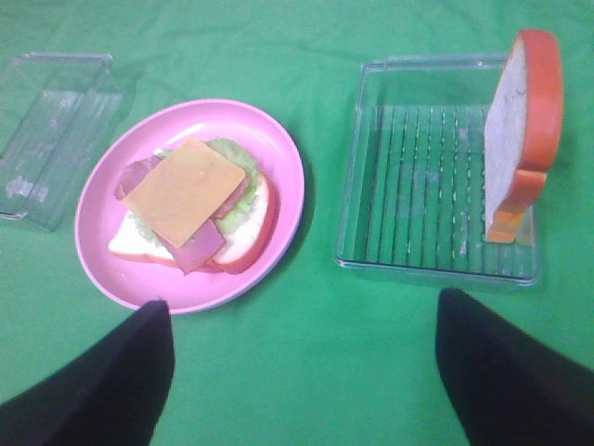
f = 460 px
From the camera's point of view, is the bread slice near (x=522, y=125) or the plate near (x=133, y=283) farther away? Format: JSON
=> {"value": "plate"}
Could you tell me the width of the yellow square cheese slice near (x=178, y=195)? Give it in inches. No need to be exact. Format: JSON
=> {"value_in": 3}
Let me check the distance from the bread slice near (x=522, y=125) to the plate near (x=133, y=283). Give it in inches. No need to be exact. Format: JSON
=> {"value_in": 13}
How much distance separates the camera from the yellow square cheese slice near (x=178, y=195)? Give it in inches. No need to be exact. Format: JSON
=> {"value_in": 16}
